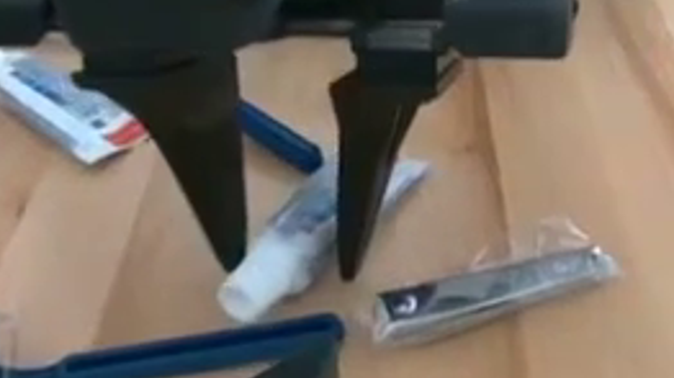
Input: What depth would a depth sensor at the camera report for the point at (217, 196) in metres? No need to be exact.
Output: 0.28 m.
Input: Next: the point at (160, 181) or the point at (204, 93), which is closer to the camera?
Output: The point at (204, 93).
Input: How far from the camera would you say the point at (191, 201) is in metres? No need to be exact.
Output: 0.28 m.
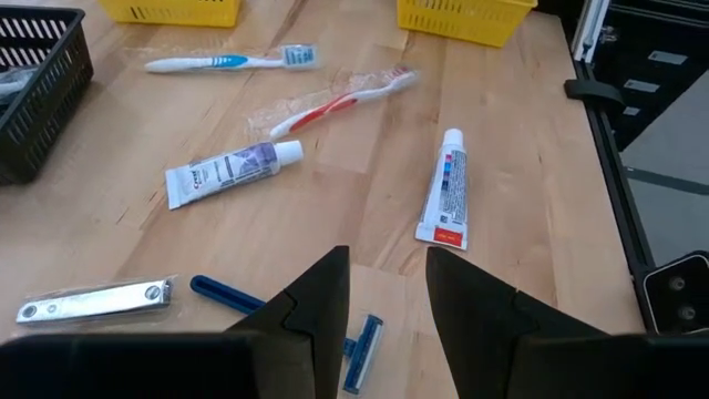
Input: What depth would a depth sensor at the camera report for the silvery packet at (95, 302) in metres? No need to be exact.
Output: 0.20 m.
Input: Next: the blue razor at (360, 354) or the red toothbrush at (345, 100), which is closer to the camera?
Output: The blue razor.
Input: How far from the camera would you say the blue toothbrush at (227, 61) is in metres? No need to be exact.
Output: 0.34 m.
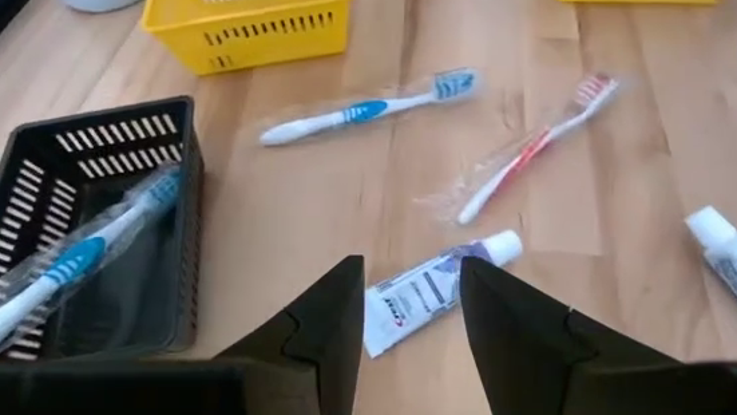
Input: What depth would a depth sensor at the camera report for the white-blue mini toothpaste tube at (432, 291) in metres? No need to be exact.
Output: 0.23 m.
Input: Next: the point at (645, 328) or the point at (353, 182), which is closer to the camera?
Output: The point at (645, 328).
Input: How far from the camera would you say the point at (44, 89) is in metres? No need to be exact.
Output: 0.36 m.
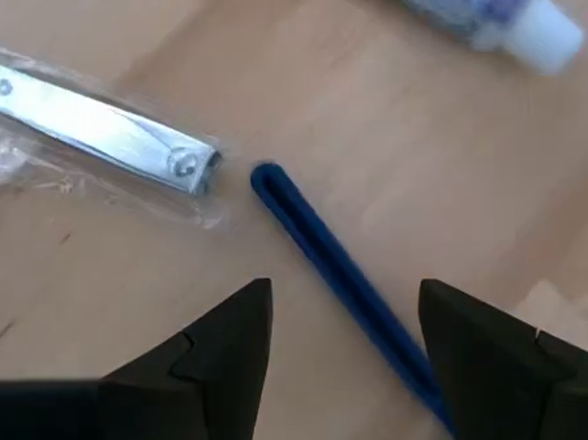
Input: What depth would a depth sensor at the camera report for the point at (304, 258) in metres? No need to be exact.
Output: 0.13 m.
Input: Next: the point at (565, 395) or the blue razor at (338, 289), which is closer to the camera?
Output: The point at (565, 395).
Input: How far from the camera would you say the silvery packet at (78, 124) is in metres? No need to be exact.
Output: 0.12 m.
